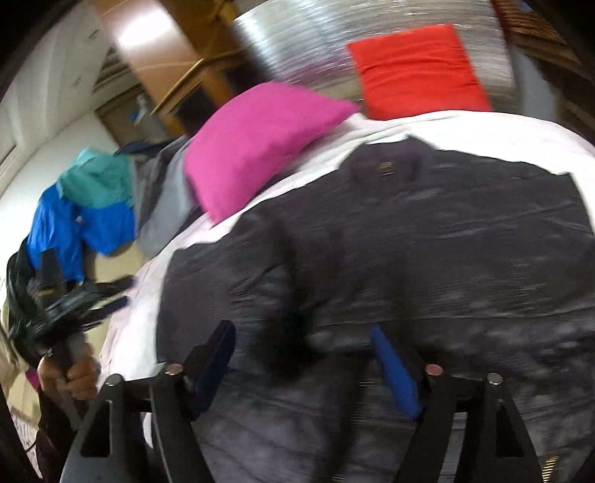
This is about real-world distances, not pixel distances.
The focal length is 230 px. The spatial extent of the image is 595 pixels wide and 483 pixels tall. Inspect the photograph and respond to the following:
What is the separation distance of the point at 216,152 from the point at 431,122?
0.48m

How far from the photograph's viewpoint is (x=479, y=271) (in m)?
0.15

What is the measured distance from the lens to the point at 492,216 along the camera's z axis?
0.529 ft

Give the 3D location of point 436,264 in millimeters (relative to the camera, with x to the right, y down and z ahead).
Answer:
(117, 3, 175)

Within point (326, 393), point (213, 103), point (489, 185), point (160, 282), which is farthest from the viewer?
point (213, 103)

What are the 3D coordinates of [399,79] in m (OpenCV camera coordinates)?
(0.285, -0.529, 0.464)

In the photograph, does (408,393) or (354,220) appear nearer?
(408,393)

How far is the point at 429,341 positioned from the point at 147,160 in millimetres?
925

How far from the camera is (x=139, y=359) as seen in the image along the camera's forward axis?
1.025 feet

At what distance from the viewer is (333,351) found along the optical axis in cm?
17.3

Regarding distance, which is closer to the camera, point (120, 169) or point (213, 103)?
point (120, 169)

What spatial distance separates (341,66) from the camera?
61.8 centimetres

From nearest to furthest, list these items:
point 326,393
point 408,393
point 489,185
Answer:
point 408,393
point 326,393
point 489,185

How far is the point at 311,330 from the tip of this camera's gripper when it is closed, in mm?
67

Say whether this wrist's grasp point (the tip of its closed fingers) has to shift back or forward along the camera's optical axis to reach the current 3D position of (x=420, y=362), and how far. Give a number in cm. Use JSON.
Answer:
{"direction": "back", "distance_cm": 5.3}

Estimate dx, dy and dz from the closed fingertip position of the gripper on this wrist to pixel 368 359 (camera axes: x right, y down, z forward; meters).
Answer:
(0.049, 0.037, 0.026)

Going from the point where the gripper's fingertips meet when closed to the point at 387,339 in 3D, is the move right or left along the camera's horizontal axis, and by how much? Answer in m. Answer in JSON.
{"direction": "right", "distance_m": 0.038}

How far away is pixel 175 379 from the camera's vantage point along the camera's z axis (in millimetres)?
66

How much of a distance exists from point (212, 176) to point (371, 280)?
0.40 metres

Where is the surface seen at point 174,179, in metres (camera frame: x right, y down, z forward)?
(-0.379, -0.244, 0.579)

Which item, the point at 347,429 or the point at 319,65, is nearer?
the point at 347,429

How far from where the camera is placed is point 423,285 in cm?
17.0

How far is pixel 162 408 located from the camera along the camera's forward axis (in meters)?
0.05

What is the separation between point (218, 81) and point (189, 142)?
0.30 m

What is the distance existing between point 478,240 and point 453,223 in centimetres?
3.4

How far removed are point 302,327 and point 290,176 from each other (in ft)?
1.22

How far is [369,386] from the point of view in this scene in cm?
14.1
